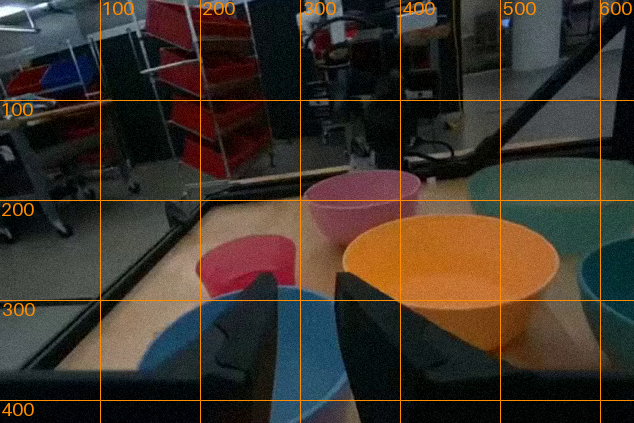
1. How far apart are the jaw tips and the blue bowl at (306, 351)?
Around 23.8 centimeters.
